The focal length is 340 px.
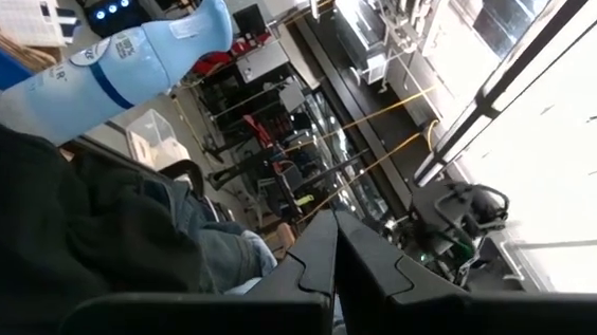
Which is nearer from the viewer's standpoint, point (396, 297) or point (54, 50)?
point (396, 297)

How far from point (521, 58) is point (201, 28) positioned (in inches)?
90.71

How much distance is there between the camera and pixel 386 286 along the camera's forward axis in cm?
6.1

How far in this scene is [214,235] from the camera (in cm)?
59.4

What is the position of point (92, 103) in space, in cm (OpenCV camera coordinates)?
(-17.9, -5.6, 29.5)

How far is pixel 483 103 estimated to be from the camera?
2584mm

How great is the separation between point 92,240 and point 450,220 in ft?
1.242

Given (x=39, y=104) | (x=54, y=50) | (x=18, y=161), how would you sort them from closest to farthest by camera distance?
(x=18, y=161), (x=39, y=104), (x=54, y=50)

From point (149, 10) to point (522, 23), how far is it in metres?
3.252

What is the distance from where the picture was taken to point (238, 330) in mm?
35

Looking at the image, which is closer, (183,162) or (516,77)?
(183,162)

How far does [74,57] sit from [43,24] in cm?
176.4

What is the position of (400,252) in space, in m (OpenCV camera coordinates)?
(0.022, 0.019, 0.075)

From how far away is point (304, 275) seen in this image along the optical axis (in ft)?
0.212

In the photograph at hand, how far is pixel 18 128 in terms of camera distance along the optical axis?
0.290 metres

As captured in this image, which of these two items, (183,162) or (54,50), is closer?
(183,162)

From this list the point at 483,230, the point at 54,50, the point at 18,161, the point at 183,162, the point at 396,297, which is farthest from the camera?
the point at 54,50

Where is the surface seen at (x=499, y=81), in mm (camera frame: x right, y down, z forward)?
(1344, -574, 2282)

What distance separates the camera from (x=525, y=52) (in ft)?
6.511

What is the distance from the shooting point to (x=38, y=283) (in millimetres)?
180

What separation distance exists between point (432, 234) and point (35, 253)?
415 millimetres

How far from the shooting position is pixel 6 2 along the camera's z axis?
154.0 cm

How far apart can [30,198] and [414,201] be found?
0.402m
